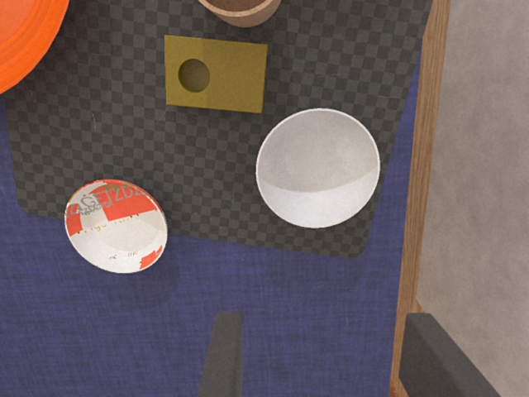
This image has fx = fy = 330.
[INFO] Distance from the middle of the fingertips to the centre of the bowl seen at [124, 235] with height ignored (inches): 6
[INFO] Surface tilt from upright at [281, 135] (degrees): 34
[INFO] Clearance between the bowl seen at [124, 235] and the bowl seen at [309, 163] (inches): 4
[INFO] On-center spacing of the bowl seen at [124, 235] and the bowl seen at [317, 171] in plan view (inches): 7
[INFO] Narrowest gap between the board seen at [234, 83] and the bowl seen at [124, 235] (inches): 3
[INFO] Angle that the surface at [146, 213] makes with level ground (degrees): 0
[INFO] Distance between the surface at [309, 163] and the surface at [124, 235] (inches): 7
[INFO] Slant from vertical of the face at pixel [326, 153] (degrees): 90
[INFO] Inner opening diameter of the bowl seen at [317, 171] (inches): 3
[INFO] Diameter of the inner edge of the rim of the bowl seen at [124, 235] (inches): 3
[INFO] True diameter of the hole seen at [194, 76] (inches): 1
